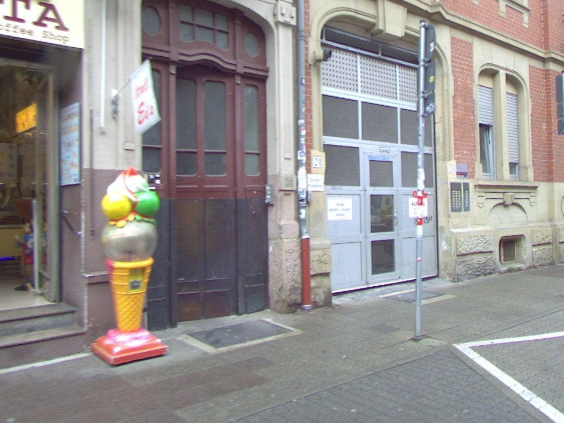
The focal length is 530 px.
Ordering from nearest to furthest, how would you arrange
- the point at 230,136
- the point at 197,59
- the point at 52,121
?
1. the point at 52,121
2. the point at 197,59
3. the point at 230,136

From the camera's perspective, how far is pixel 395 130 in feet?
28.0

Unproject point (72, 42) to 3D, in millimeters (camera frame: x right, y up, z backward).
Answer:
(-1976, 1533, -4976)

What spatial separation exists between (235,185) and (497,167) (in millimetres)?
6318

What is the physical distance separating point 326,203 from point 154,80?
9.69ft

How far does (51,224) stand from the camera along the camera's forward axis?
5.54 m

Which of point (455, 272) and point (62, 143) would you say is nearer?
point (62, 143)

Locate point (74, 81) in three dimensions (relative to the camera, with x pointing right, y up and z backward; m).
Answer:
(-2.05, 1.23, -5.22)

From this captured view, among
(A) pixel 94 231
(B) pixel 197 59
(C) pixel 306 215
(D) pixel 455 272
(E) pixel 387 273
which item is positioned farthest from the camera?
(D) pixel 455 272

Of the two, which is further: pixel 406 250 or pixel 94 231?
pixel 406 250

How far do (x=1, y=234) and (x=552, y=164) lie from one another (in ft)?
35.1

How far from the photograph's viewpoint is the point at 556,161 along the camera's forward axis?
11.5 metres

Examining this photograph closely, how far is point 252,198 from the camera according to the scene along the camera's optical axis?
6617 millimetres

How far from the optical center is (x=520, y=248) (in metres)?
10.8

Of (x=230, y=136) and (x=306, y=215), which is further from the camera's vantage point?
(x=306, y=215)

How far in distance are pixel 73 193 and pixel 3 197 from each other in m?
3.72

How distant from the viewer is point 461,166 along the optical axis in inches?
367

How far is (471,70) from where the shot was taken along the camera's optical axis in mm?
9559

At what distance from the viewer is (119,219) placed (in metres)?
4.71

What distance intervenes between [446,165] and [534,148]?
131 inches

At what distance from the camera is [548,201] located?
11504mm

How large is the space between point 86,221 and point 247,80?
8.63 ft

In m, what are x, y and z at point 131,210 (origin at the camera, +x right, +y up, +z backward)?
(-1.34, 0.01, -4.78)
